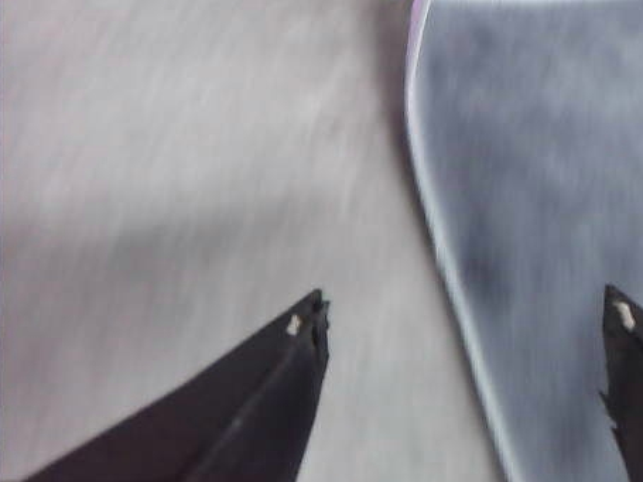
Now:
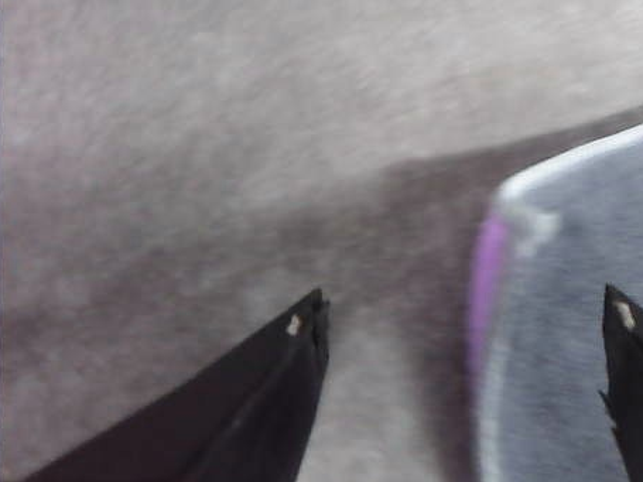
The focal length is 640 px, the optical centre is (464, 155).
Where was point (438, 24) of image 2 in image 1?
out of view
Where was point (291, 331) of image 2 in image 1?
on the gripper
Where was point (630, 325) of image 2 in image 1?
on the gripper
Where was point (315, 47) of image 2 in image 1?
out of view
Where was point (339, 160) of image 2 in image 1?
out of view
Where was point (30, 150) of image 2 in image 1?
out of view
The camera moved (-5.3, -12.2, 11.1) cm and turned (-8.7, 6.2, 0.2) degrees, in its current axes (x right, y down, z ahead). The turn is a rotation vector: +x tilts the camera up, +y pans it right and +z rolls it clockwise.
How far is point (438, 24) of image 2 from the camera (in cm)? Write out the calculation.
In image 1: out of view, so can't triangulate
Depth ≈ 18.7 cm
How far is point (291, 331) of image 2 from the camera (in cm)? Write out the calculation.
In image 1: it moves with the camera, so can't triangulate
Depth ≈ 10.6 cm
